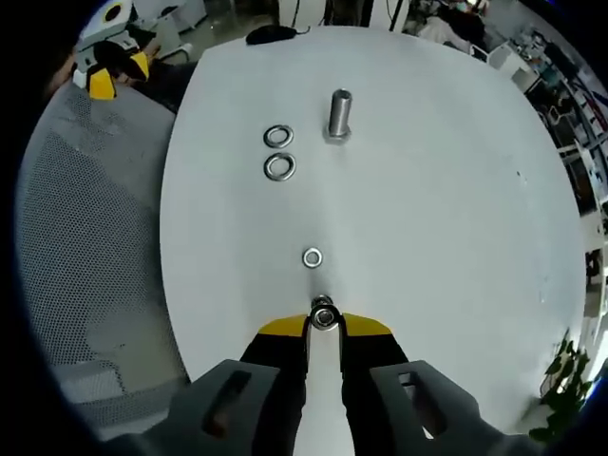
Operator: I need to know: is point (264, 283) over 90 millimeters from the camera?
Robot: Yes.
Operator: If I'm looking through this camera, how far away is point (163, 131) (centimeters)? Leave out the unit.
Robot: 22.8
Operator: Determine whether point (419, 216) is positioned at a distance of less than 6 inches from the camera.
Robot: No.
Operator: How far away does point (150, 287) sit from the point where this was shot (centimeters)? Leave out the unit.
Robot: 17.9
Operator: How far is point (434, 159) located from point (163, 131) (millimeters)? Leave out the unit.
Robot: 413
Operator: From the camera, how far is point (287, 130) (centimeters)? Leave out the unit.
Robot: 22.7
